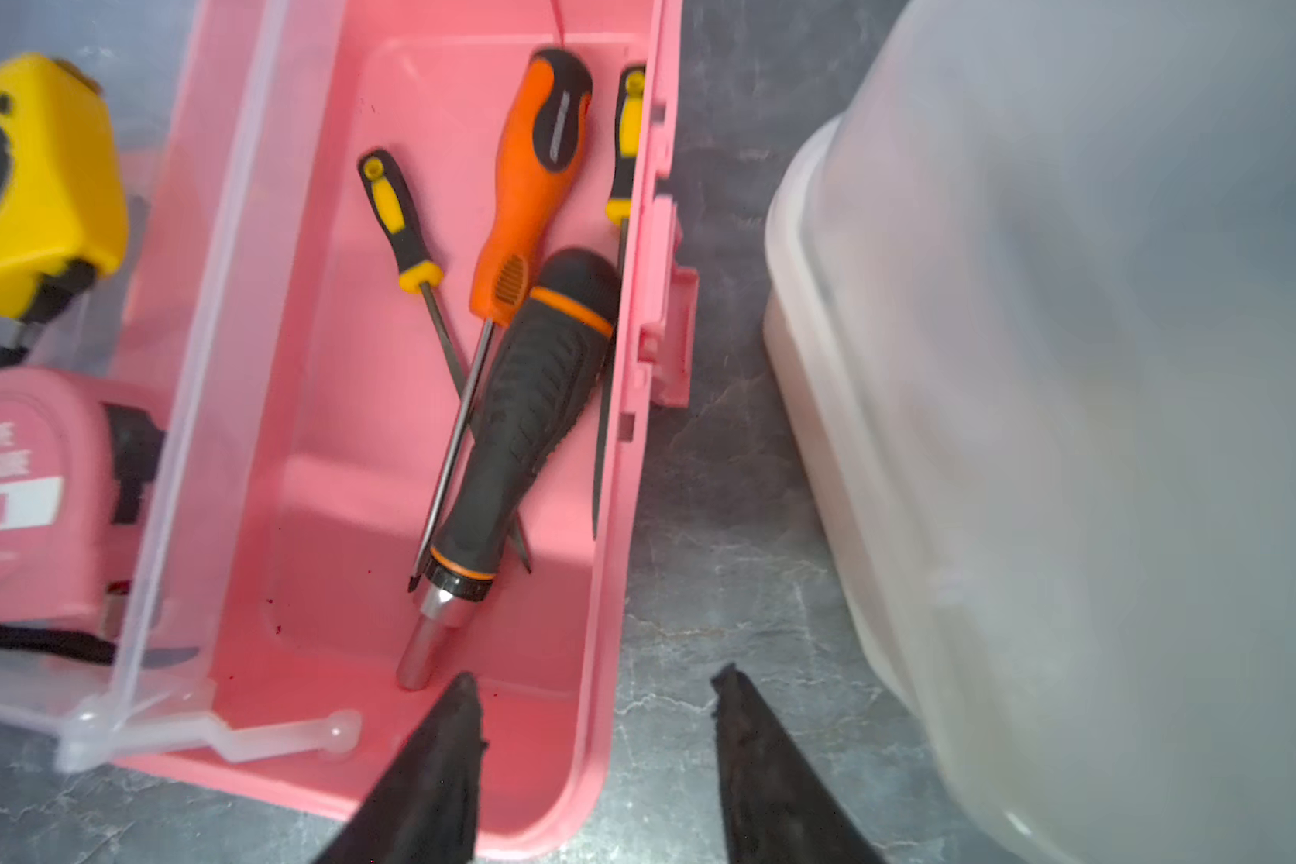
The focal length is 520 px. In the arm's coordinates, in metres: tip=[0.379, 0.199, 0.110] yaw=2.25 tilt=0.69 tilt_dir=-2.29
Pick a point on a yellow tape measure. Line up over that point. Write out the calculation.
Yellow tape measure: at (1, 183)
Going straight down, the gripper lands at: (606, 683)
Gap right in the image ≈ -0.147 m
Gap up in the image ≈ 0.108 m
Image right, in the arm's axes = (cos(yaw), sin(yaw)) = (cos(2.25), sin(2.25)) = (-0.628, 0.778)
Image up, in the arm's axes = (-sin(yaw), cos(yaw)) = (-0.778, -0.628)
Move = gap right × image right + gap up × image up = -0.147 × (-0.628, 0.778) + 0.108 × (-0.778, -0.628) = (0.008, -0.182) m
Goal = tip + move = (0.379, 0.199) + (0.008, -0.182) = (0.387, 0.017) m
Distance to move = √(0.008² + (-0.182)²) = 0.182 m
Lined up to begin with (within 0.02 m)? 0.182 ≥ 0.02, so no
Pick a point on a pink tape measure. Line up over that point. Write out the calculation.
Pink tape measure: at (1, 497)
Going straight down, the gripper lands at: (606, 683)
Gap right in the image ≈ -0.133 m
Gap up in the image ≈ 0.036 m
Image right, in the arm's axes = (cos(yaw), sin(yaw)) = (cos(2.25), sin(2.25)) = (-0.628, 0.778)
Image up, in the arm's axes = (-sin(yaw), cos(yaw)) = (-0.778, -0.628)
Move = gap right × image right + gap up × image up = -0.133 × (-0.628, 0.778) + 0.036 × (-0.778, -0.628) = (0.056, -0.126) m
Goal = tip + move = (0.379, 0.199) + (0.056, -0.126) = (0.435, 0.073) m
Distance to move = √(0.056² + (-0.126)²) = 0.138 m
Lined up to begin with (within 0.02 m)? 0.138 ≥ 0.02, so no
